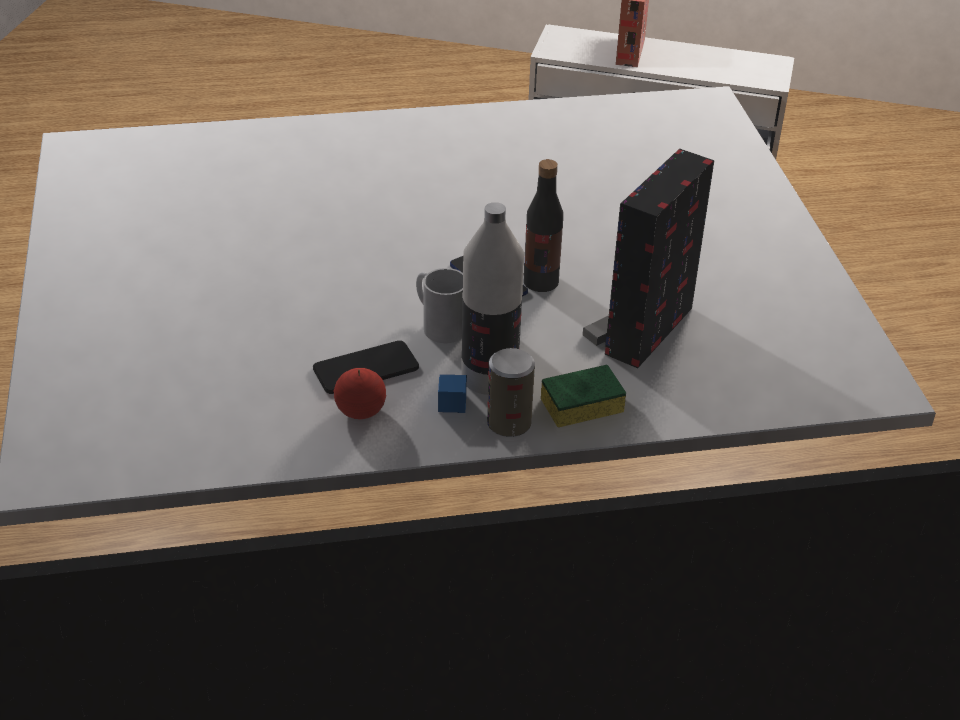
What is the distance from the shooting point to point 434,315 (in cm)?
216.3

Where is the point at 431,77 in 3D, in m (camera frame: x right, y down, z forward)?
(-0.166, -0.966, 4.705)

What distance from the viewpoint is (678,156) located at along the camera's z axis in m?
2.098

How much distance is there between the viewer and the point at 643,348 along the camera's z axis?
2141 millimetres

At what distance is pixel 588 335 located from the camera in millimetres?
2202

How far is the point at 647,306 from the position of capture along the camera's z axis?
6.834 ft

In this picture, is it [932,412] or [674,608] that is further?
[932,412]

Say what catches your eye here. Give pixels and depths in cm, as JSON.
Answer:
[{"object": "block", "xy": [452, 393], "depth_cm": 204.2}, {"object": "bottle", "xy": [490, 296], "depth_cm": 198.0}]

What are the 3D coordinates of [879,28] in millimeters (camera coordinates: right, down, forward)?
(1303, -1081, 4489)

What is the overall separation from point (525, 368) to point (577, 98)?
3.326 ft

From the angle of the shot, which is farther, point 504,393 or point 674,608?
point 504,393

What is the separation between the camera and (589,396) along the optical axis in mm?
2042

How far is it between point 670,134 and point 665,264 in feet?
2.288

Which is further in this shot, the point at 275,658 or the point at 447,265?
the point at 447,265

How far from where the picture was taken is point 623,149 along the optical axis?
2657 mm

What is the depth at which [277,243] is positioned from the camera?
7.854 feet

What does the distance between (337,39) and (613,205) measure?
2.655 metres

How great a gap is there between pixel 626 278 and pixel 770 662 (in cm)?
59.8
